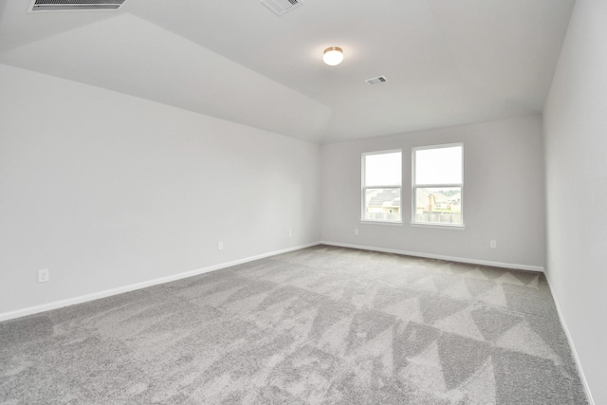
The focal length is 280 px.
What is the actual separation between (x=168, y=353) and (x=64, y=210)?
207 centimetres

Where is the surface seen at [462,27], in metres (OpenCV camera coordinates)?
(1.42, -1.57, 2.50)

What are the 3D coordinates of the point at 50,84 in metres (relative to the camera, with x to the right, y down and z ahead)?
(-2.62, -1.22, 2.91)

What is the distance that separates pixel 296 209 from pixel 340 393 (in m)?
4.51

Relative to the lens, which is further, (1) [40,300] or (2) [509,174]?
(2) [509,174]

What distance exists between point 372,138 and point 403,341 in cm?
447

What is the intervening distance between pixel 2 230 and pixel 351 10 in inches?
149

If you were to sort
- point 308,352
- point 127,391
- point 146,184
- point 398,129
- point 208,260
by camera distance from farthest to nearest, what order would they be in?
point 398,129 → point 208,260 → point 146,184 → point 308,352 → point 127,391

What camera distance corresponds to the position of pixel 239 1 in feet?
7.56

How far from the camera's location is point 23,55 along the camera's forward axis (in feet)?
8.59

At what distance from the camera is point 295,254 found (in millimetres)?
5523

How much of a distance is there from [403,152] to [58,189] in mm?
5272

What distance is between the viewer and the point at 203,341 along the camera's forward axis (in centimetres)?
225

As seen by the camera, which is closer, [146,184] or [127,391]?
[127,391]

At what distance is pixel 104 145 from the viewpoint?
10.8 ft

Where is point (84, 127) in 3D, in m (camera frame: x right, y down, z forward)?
(-2.44, -0.84, 3.13)

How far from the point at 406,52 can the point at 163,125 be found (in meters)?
3.19

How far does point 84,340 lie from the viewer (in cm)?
228

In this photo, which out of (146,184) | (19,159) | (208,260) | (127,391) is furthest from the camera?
(208,260)

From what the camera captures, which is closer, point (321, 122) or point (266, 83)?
point (266, 83)

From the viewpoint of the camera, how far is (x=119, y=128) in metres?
3.41

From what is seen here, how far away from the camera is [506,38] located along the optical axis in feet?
8.33

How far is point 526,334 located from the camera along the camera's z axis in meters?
2.36
